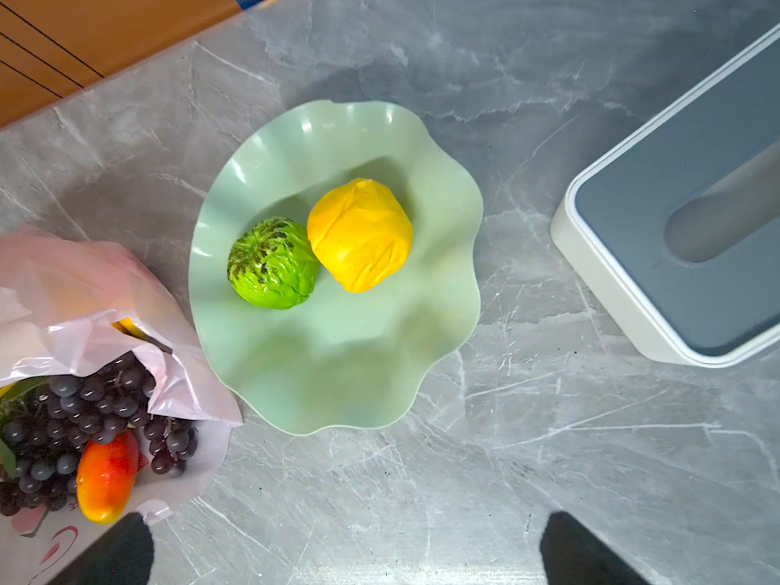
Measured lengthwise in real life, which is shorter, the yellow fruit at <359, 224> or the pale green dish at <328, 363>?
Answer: The yellow fruit.
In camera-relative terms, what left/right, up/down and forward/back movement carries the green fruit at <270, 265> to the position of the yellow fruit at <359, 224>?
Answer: 6.4 cm to the right, 2.4 cm up and 2.0 cm back.
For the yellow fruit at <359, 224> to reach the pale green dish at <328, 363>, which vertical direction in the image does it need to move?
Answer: Down.
